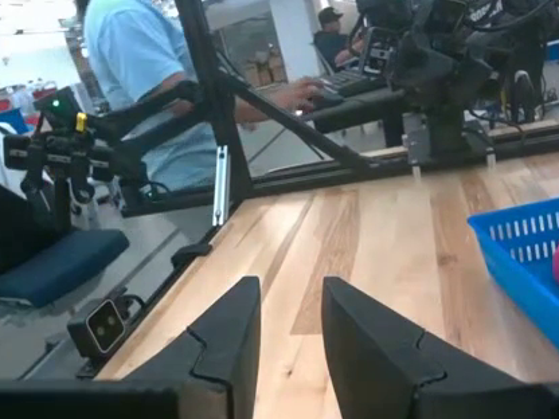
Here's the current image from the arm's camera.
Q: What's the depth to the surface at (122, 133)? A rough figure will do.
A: 0.82 m.
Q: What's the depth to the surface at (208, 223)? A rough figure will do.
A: 0.75 m.
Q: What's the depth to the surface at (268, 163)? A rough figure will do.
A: 0.88 m.
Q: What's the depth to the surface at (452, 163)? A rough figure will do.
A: 0.70 m.
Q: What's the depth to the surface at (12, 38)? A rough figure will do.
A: 3.90 m.
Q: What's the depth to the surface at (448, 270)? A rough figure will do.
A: 0.45 m.
